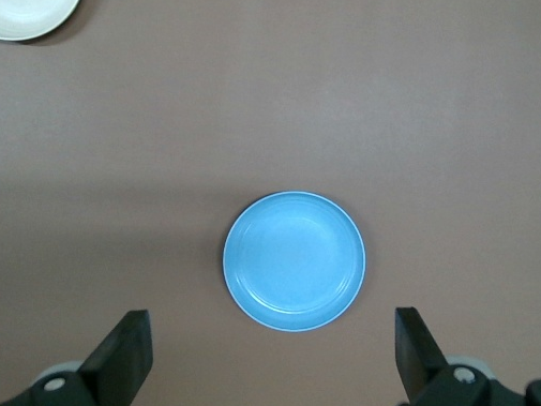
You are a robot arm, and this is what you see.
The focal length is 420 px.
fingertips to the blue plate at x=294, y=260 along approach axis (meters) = 0.41
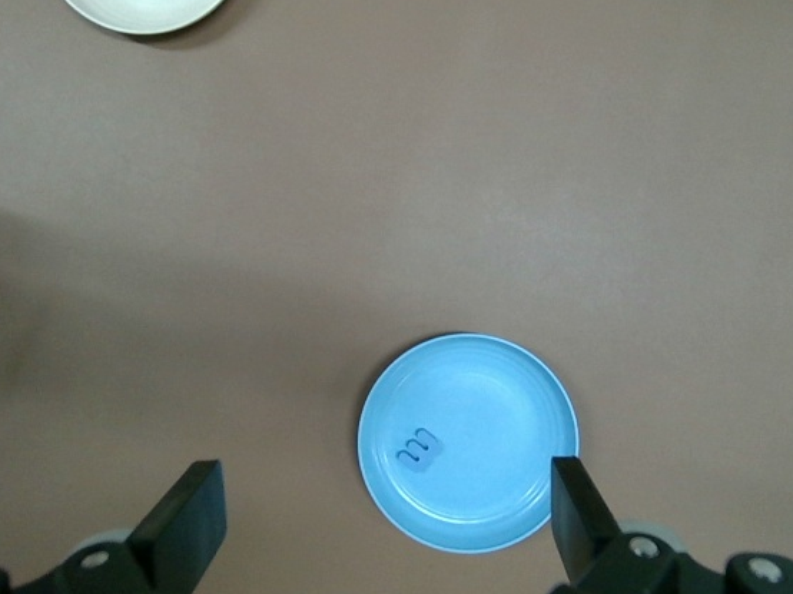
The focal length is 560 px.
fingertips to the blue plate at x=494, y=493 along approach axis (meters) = 0.32
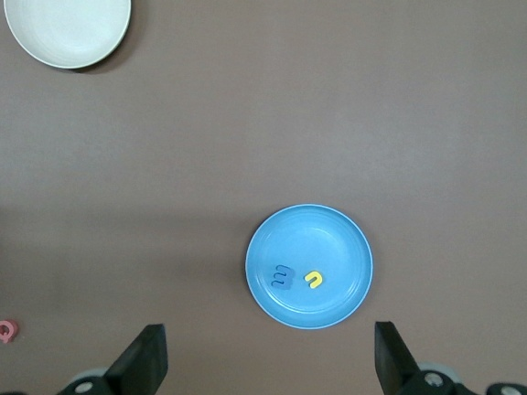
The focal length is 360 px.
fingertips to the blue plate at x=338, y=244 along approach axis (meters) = 0.39
